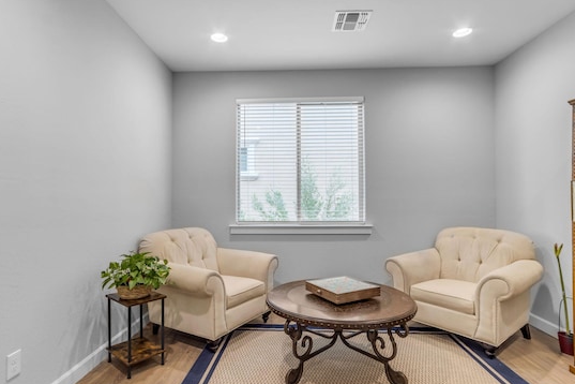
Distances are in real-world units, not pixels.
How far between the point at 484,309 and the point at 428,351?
0.53m

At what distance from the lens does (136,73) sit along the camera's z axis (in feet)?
9.54

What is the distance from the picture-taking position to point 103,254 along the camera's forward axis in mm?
2389

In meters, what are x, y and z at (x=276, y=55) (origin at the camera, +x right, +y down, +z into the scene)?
(-0.11, -1.39, 3.33)

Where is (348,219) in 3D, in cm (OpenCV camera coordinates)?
(69, 31, 370)

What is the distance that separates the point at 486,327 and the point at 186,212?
3.02 meters

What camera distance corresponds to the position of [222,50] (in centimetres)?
322

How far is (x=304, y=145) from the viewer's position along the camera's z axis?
3726mm

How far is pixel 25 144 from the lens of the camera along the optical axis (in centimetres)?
173

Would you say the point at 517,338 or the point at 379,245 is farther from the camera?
the point at 379,245

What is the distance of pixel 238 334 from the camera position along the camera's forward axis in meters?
2.87

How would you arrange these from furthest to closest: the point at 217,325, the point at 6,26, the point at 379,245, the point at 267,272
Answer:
the point at 379,245 > the point at 267,272 > the point at 217,325 > the point at 6,26

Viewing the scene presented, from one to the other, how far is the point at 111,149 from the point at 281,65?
1980 mm

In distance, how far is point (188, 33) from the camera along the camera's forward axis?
2887mm

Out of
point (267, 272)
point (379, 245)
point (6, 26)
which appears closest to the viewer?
point (6, 26)

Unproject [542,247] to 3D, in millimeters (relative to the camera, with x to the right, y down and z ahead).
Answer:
(2280, 493, 2937)

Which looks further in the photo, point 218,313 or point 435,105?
point 435,105

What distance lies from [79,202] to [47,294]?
23.6 inches

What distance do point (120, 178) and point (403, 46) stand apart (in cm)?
285

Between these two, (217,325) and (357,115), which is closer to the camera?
(217,325)

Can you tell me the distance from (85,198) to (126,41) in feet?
4.67

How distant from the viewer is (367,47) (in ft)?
10.5

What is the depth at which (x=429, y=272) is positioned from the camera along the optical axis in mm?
3128
